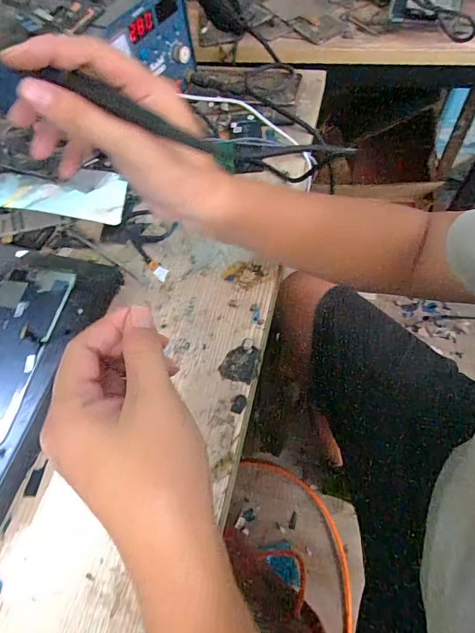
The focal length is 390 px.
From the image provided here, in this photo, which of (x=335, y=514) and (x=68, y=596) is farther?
(x=335, y=514)

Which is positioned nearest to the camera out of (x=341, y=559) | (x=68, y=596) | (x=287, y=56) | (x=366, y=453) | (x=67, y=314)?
(x=68, y=596)

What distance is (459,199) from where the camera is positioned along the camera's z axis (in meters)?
0.799

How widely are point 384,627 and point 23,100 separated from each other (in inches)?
27.50

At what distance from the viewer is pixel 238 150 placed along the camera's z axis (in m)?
0.437

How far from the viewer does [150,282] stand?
15.66 inches

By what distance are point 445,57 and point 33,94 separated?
57.8 centimetres

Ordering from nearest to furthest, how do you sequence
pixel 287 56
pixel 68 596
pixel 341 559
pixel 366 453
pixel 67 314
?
1. pixel 68 596
2. pixel 67 314
3. pixel 287 56
4. pixel 366 453
5. pixel 341 559

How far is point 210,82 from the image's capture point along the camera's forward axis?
19.84 inches

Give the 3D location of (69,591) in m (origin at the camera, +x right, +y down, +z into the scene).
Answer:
(-0.119, 0.191, 0.298)

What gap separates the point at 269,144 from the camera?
443mm

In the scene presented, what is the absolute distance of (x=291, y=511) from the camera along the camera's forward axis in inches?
38.08

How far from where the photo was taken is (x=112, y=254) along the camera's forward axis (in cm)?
41.3

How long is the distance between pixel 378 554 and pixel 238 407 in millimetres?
421

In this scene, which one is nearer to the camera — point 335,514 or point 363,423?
point 363,423

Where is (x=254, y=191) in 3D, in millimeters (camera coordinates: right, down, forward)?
(13, -102, 303)

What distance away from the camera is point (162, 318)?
14.88 inches

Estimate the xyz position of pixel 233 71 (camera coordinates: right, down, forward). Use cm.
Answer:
(-0.5, -34.8, 51.4)

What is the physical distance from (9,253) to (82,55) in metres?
0.251

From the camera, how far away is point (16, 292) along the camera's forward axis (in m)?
0.359

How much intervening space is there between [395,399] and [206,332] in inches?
15.62

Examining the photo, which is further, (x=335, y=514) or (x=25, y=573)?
(x=335, y=514)

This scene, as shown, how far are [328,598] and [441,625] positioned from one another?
613mm
